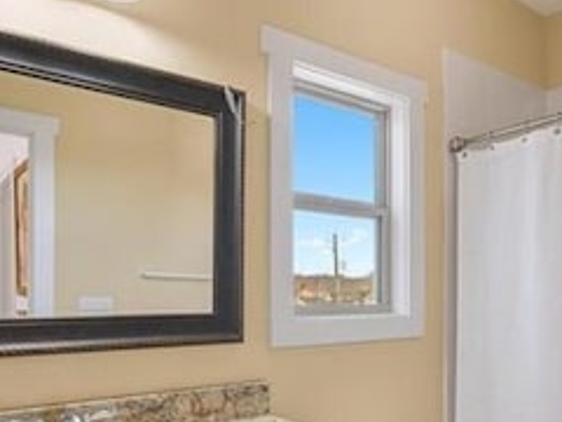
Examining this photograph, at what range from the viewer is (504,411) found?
2069mm

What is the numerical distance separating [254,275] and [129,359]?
1.49 feet

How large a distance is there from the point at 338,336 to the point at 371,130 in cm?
85

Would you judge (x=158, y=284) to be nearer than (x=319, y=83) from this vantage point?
Yes

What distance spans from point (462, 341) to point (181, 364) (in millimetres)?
1207

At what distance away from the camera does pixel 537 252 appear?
2080mm

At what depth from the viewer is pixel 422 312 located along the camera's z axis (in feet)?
7.17

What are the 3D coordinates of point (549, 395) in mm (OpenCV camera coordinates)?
(984, 678, 1968)

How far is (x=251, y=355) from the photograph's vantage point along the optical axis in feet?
5.74

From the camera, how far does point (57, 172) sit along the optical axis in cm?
153

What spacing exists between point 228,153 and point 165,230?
306mm

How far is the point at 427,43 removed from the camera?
7.72ft

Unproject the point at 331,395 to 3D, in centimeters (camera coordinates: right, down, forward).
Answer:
(18, 64, 190)

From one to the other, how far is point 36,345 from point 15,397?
0.13m

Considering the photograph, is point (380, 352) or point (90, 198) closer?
point (90, 198)

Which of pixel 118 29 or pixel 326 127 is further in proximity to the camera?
pixel 326 127

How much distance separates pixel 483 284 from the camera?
224 centimetres

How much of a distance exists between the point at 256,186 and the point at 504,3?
1.61 m

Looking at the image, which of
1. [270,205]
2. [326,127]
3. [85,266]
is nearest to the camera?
[85,266]

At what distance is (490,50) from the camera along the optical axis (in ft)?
8.45

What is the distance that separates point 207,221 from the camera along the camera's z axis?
172 cm

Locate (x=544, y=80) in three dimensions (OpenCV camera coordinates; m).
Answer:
(1.27, -0.60, 2.80)

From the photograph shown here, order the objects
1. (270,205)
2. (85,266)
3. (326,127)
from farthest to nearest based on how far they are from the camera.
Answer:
1. (326,127)
2. (270,205)
3. (85,266)
